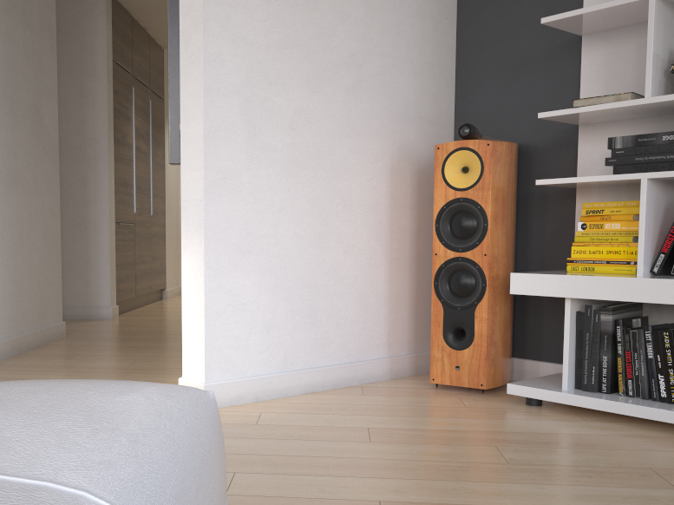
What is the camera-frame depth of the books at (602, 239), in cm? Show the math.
Opposite edges: (574, 240), (637, 239)
Actual span parallel to the image plane ≈ 23.8 cm
Span in the image = √((637 - 574)² + (240 - 239)²) = 63 px
Focal length ≈ 770 px
Distance from the camera = focal length × actual span / span in the image = 770 × 23.8 / 63 = 290.9 cm
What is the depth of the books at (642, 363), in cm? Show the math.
Opposite edges: (639, 328), (643, 399)
Actual span parallel to the image plane ≈ 24.8 cm
Span in the image = √((643 - 639)² + (399 - 328)²) = 71 px
Distance from the camera = focal length × actual span / span in the image = 770 × 24.8 / 71 = 269.0 cm
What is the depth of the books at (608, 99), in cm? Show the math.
Opposite edges: (571, 104), (641, 94)
Actual span parallel to the image plane ≈ 25.8 cm
Span in the image = √((641 - 571)² + (104 - 94)²) = 71 px
Distance from the camera = focal length × actual span / span in the image = 770 × 25.8 / 71 = 279.8 cm
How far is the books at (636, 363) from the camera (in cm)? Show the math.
Opposite edges: (634, 328), (638, 397)
Actual span parallel to the image plane ≈ 24.2 cm
Span in the image = √((638 - 634)² + (397 - 328)²) = 69 px
Distance from the camera = focal length × actual span / span in the image = 770 × 24.2 / 69 = 270.1 cm
